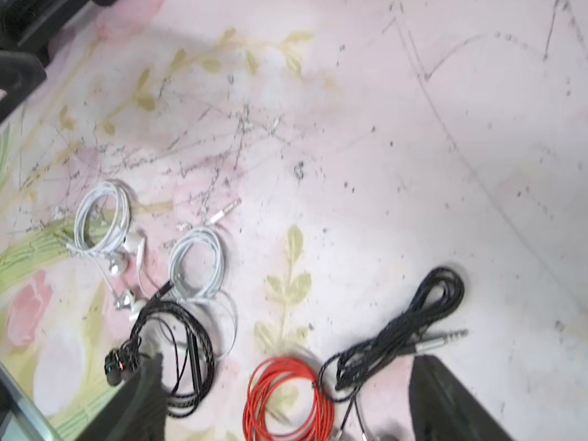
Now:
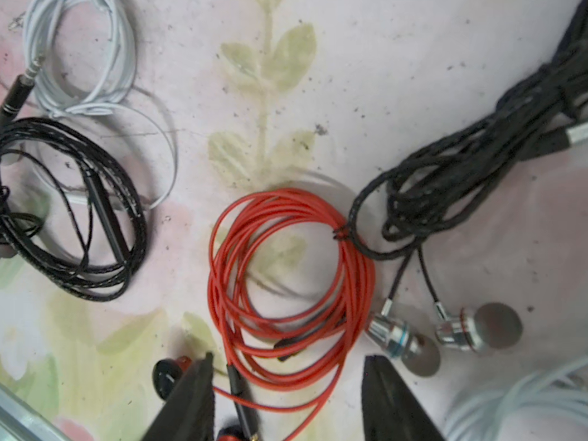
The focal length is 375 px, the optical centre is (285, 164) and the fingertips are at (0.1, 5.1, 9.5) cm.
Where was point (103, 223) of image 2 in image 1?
[191, 366]
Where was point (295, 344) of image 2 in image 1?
out of view
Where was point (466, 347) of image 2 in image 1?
out of view
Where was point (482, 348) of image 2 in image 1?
out of view
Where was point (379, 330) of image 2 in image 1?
out of view
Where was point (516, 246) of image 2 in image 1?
[402, 403]
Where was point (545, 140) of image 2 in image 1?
[405, 348]
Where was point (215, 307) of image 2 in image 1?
[246, 427]
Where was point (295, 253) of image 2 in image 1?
[293, 397]
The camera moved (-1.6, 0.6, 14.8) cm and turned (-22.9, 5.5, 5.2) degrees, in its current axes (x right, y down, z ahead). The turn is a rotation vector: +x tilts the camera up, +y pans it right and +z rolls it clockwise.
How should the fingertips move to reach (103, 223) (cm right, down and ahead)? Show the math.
Same point in image 1: (191, 366)
Lens distortion: small
Corrected for the turn = (191, 366) rotated by (22.9, -5.5, -5.2) degrees = (176, 210)
Shift in x = 176 − 103 = 73 px
Pixels from centre = 176 − 285 = -109 px
Depth = (focal length × move right − pixels from centre × move ahead) / shift = (375 × (-1.6) − (-109) × 14.8) / 73 = (-600 − (-1613.2)) / 73 = 1013.2 / 73 = 13.9 cm
Right of the camera = (x − centre x) × depth / focal length = (103 − 285) × 13.9 / 375 = -6.7 cm
Down from the camera = (y − centre y) × depth / focal length = (223 − 164) × 13.9 / 375 = 2.2 cm
Offset = (right, down, depth) − fingertips = (-6.7, 2.2, 13.9) − (0.1, 5.1, 9.5) = (-6.8, -2.9, 4.4) cm
If I closed now, would that point be between the fingertips? no
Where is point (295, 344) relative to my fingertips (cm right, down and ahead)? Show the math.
Same point in image 1: out of view, so can't triangulate
Estimated depth ≈ 12.8 cm
Right of the camera ≈ 0.3 cm
Down from the camera ≈ 5.7 cm
Offset = (right, down, depth) − fingertips = (0.3, 5.7, 12.8) − (0.1, 5.1, 9.5) = (0.2, 0.6, 3.3) cm
If I closed now, would that point be between the fingertips? no
